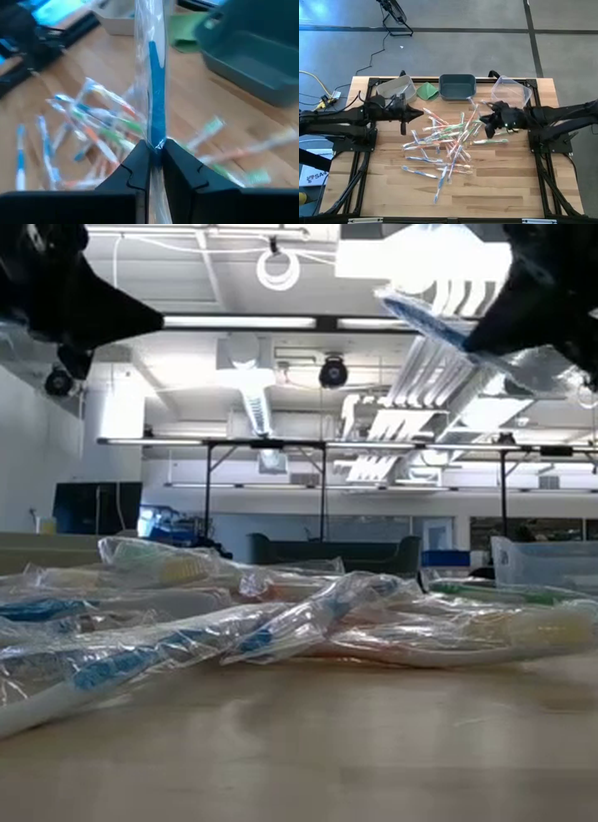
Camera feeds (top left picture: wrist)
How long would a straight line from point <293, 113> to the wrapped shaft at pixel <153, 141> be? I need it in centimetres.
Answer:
30.3
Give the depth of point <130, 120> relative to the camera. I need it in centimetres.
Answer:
34.4
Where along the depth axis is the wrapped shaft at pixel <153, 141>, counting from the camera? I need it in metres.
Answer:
0.094
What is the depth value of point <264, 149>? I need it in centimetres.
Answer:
29.1
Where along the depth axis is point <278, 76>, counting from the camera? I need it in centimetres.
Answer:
34.9
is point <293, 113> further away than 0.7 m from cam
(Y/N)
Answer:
N
